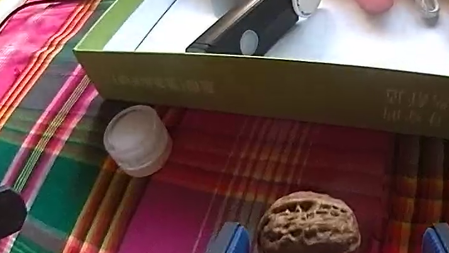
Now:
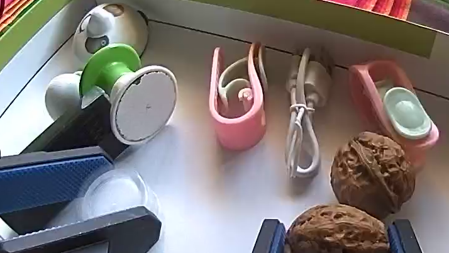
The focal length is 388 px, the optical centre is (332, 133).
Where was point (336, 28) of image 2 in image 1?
out of view
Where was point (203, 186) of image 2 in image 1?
[365, 31]
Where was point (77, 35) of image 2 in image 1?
out of view
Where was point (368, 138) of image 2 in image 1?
out of view
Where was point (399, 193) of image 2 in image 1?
out of view
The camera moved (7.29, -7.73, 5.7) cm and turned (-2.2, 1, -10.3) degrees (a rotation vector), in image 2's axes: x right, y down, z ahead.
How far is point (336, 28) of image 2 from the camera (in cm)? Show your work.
Same point in image 1: out of view, so can't triangulate
Depth by eye: about 16.0 cm
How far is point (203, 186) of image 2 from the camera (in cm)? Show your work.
Same point in image 1: (365, 31)
Lens distortion: too large to triangulate
Depth by eye: about 14.0 cm
